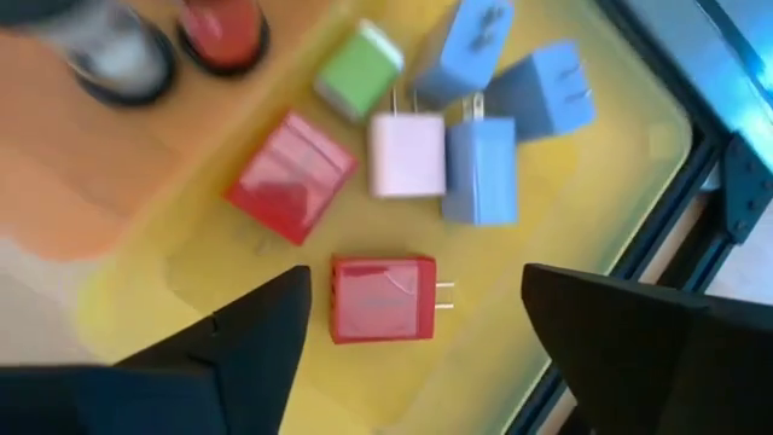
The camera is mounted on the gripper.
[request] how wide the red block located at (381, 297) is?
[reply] 2.2 in
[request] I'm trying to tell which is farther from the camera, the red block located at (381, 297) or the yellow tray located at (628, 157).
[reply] The yellow tray
